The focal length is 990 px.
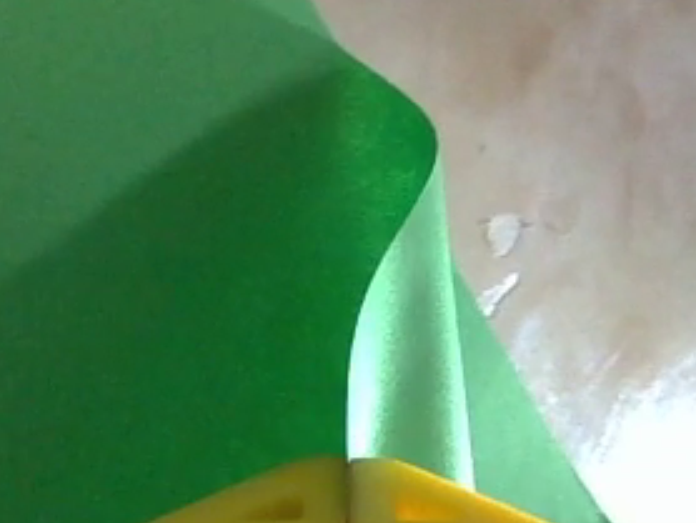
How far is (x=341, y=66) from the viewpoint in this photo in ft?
0.45

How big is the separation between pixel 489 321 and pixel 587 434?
0.112ft

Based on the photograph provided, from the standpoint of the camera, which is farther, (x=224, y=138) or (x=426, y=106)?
(x=426, y=106)

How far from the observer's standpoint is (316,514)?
0.269 ft

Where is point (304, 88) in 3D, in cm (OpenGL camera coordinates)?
(-0.6, 2.4, -13.3)

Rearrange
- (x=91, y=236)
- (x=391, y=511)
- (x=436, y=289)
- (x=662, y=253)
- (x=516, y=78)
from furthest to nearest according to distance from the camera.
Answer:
1. (x=662, y=253)
2. (x=516, y=78)
3. (x=436, y=289)
4. (x=91, y=236)
5. (x=391, y=511)

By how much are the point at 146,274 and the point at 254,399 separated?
2.2 centimetres

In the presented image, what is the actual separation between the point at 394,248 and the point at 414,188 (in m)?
0.01

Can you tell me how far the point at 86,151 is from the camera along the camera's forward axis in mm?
111

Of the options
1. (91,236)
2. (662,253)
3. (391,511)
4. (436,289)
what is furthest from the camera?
(662,253)

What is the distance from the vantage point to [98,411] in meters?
0.11

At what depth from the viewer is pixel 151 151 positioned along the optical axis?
0.382 ft

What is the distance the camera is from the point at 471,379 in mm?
155

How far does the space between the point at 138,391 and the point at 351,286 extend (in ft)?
0.11

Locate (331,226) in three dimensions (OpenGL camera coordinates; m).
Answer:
(-0.002, 0.005, -0.135)

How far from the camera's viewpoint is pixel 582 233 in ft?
0.58

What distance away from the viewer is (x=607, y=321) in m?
0.18

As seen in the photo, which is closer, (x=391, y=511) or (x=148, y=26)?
(x=391, y=511)

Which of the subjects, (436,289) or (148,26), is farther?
(436,289)

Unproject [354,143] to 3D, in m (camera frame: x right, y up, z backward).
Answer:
(0.001, 0.017, -0.138)

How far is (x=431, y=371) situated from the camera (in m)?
0.14

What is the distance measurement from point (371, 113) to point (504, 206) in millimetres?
34
